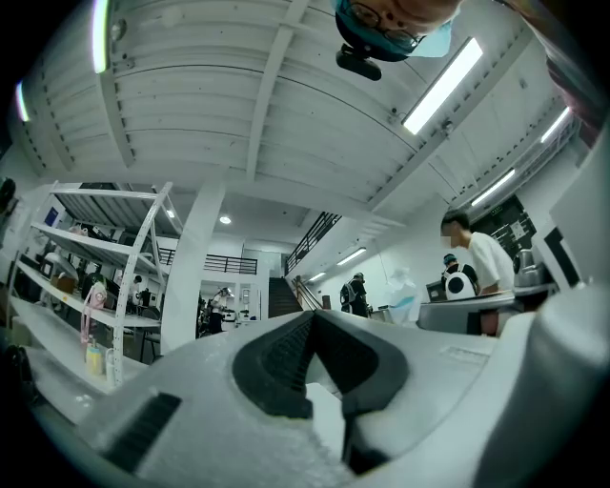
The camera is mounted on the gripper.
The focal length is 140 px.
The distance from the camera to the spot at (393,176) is 1950 millimeters.
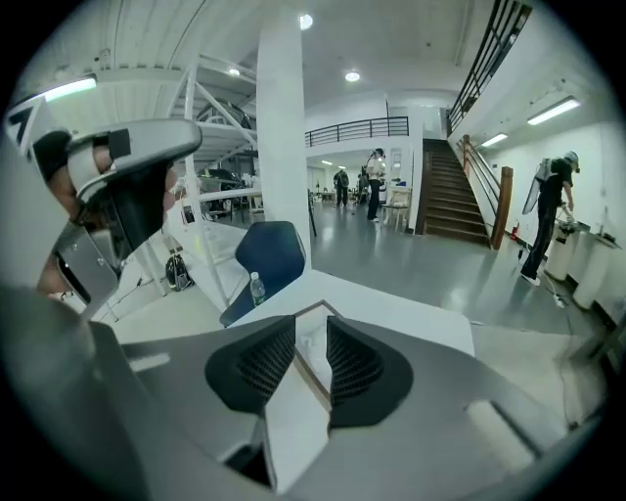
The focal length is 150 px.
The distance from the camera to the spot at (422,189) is 1940 millimeters.
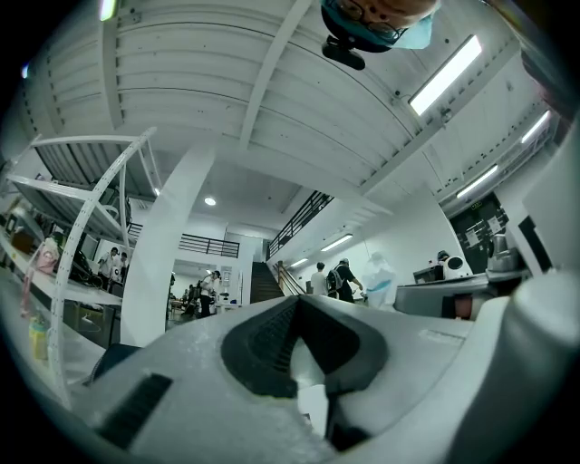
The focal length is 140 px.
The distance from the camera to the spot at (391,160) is 1712 millimeters.
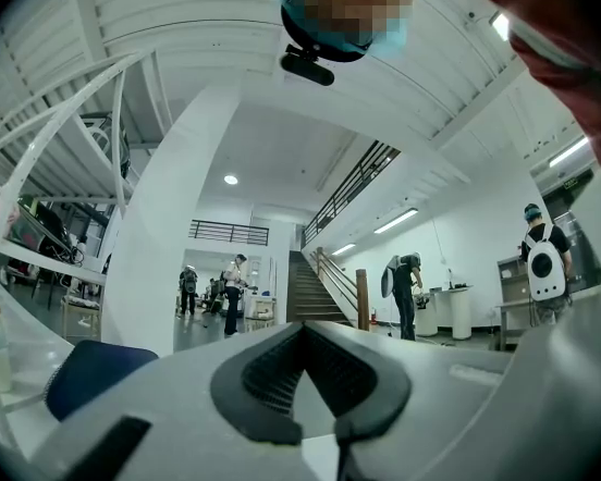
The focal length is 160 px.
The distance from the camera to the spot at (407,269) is 2279 millimeters.
